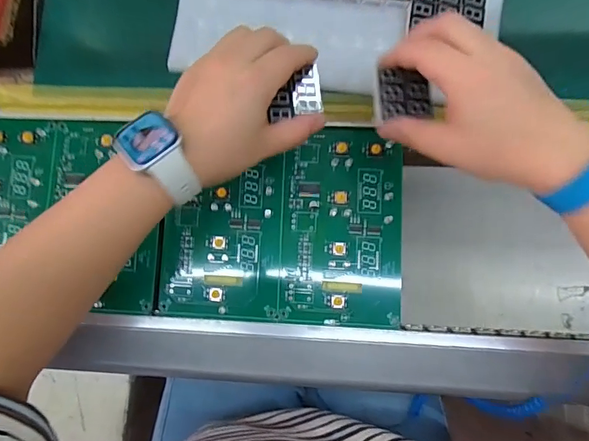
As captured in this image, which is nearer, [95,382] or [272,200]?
[272,200]

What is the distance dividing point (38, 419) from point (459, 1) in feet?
1.48

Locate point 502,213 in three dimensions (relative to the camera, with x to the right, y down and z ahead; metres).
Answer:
(0.213, -0.006, 0.478)

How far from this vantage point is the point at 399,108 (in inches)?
12.59

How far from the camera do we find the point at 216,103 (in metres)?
0.26

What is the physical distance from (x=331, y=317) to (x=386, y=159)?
0.14m

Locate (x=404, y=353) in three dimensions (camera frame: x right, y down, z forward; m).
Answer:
(0.086, 0.108, 0.350)

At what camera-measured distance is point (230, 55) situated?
268 millimetres

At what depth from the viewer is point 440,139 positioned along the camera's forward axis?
29.2cm

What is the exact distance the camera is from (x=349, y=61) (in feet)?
1.26

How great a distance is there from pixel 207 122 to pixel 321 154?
0.14 m

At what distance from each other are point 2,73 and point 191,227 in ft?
0.73

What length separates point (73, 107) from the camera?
358mm

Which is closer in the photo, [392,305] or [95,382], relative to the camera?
[392,305]

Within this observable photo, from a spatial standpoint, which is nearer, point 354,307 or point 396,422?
point 354,307

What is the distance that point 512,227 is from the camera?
477 millimetres

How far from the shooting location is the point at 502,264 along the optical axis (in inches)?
18.76

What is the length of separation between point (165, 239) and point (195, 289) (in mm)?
51

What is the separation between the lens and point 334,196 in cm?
37.2

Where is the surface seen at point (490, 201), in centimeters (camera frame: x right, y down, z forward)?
(20.1, -1.9, 48.0)

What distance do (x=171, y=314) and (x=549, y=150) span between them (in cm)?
28.9

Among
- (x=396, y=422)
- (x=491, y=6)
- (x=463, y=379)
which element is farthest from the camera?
(x=396, y=422)

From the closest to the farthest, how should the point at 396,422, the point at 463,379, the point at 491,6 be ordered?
the point at 463,379
the point at 491,6
the point at 396,422
